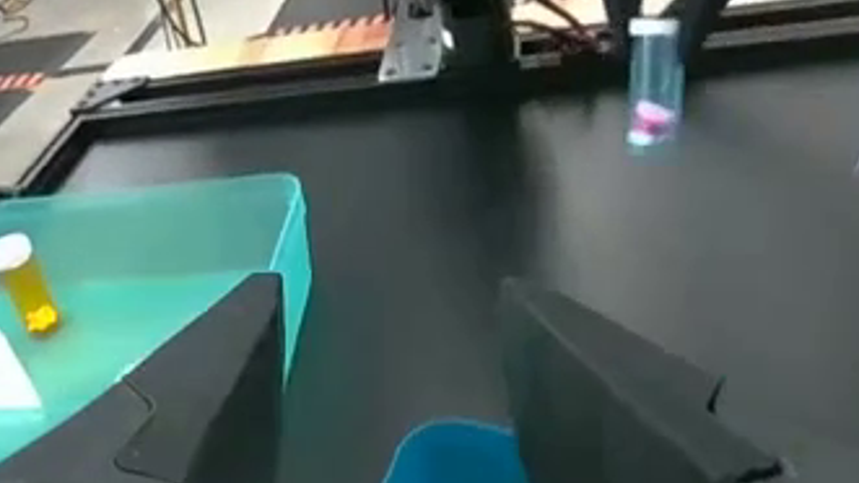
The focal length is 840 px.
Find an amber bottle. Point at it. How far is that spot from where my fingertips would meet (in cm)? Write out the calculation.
Where the fingertips would meet: pixel (396, 310), depth: about 11.0 cm
Amber bottle: pixel (24, 284), depth: about 51.6 cm
Forward = object depth - fingertip depth = 51.6 - 11.0 = 40.6 cm
Right of the fingertips: about -19.1 cm
Down from the fingertips: about 5.5 cm
Distance = sqrt(forward^2 + right^2 + down^2) = sqrt(40.6^2 + (-19.1)^2 + 5.5^2) = 45.2 cm
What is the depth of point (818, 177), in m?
0.503
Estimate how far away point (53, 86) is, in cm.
313.1
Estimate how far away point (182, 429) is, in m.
0.065
